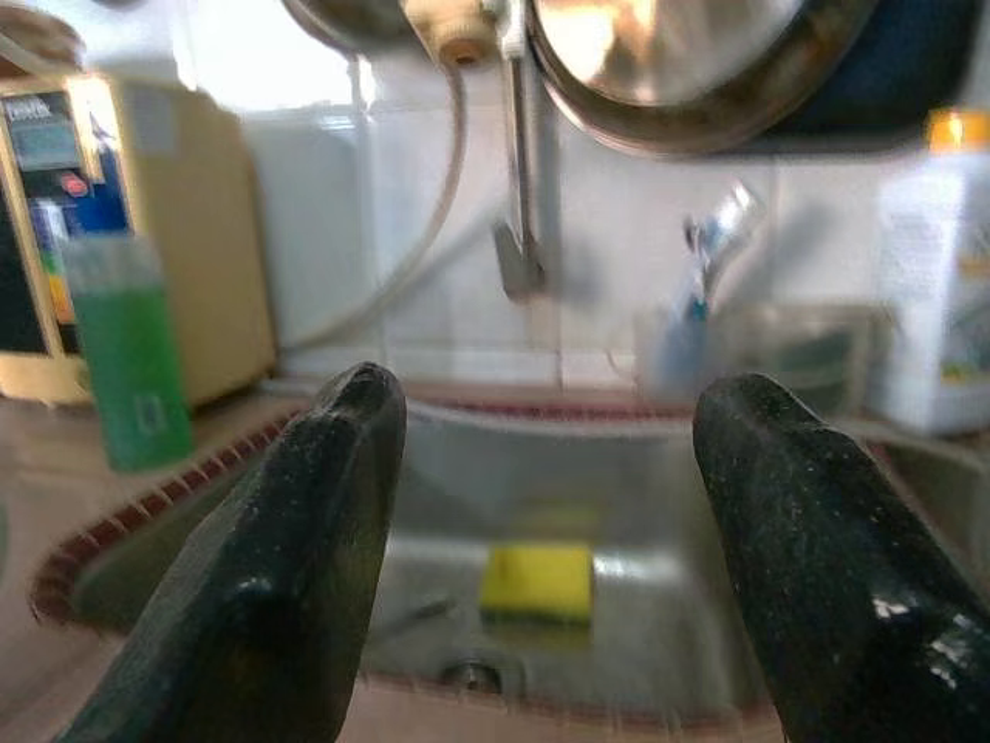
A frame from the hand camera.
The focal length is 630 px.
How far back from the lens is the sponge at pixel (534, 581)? About 54.0 centimetres.
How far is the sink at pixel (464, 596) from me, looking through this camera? About 56.2 centimetres.
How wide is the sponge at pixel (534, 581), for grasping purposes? About 6.7 centimetres.
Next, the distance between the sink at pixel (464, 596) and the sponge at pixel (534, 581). About 6.8 centimetres.
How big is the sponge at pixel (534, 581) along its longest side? About 9.8 centimetres.
